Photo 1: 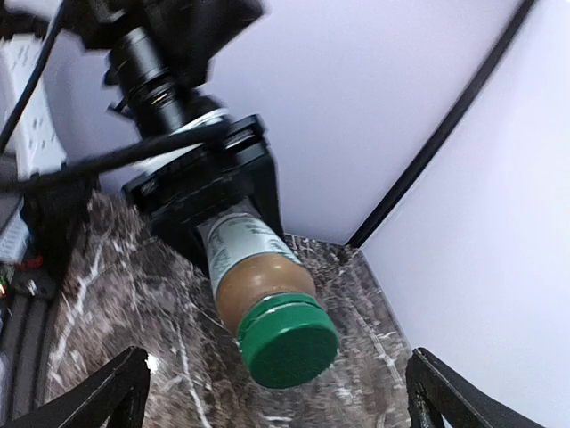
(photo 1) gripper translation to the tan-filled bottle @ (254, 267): left 11 mm, then up 7 mm, then forward 51 mm
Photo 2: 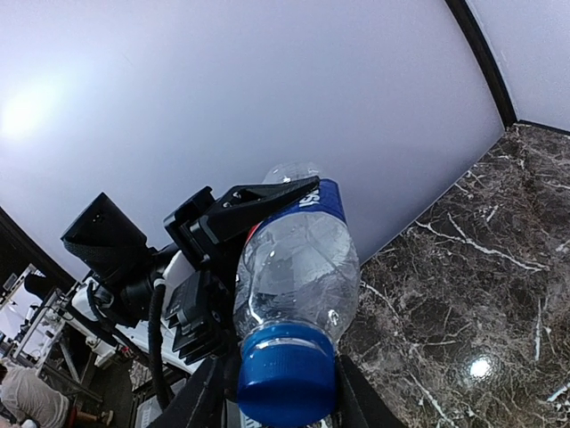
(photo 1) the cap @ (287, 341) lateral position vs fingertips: right 4 mm
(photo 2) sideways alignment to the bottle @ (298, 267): right 8 mm
